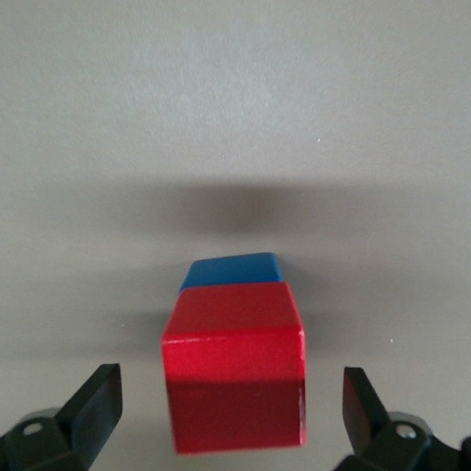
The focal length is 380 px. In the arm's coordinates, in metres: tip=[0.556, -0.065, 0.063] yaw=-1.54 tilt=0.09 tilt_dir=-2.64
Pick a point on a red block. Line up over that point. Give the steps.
Red block: pixel (235, 368)
Spot straight below the gripper: (235, 375)
Error right in the picture ~ 0.001 m
Error up in the picture ~ 0.022 m
Picture right, in the arm's axes = (cos(yaw), sin(yaw)) = (cos(-1.54), sin(-1.54)) = (0.031, -1.000)
Picture up, in the arm's axes = (-sin(yaw), cos(yaw)) = (1.000, 0.031)
Move = error right * picture right + error up * picture up = 0.001 * (0.031, -1.000) + 0.022 * (1.000, 0.031) = (0.022, 0.000) m
Goal = tip + move = (0.556, -0.065) + (0.022, 0.000) = (0.578, -0.065) m
Distance to move = sqrt(0.022**2 + 0.000**2) = 0.022 m
Lined up already (within 0.02 m)? 0.022 >= 0.02, so no
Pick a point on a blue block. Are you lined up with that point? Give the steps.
Blue block: pixel (232, 270)
Spot straight below the gripper: (235, 375)
Error right in the picture ~ -0.002 m
Error up in the picture ~ 0.035 m
Picture right, in the arm's axes = (cos(yaw), sin(yaw)) = (cos(-1.54), sin(-1.54)) = (0.031, -1.000)
Picture up, in the arm's axes = (-sin(yaw), cos(yaw)) = (1.000, 0.031)
Move = error right * picture right + error up * picture up = -0.002 * (0.031, -1.000) + 0.035 * (1.000, 0.031) = (0.035, 0.003) m
Goal = tip + move = (0.556, -0.065) + (0.035, 0.003) = (0.591, -0.062) m
Distance to move = sqrt(0.035**2 + 0.003**2) = 0.035 m
Lined up (within 0.02 m)? 0.035 >= 0.02, so no
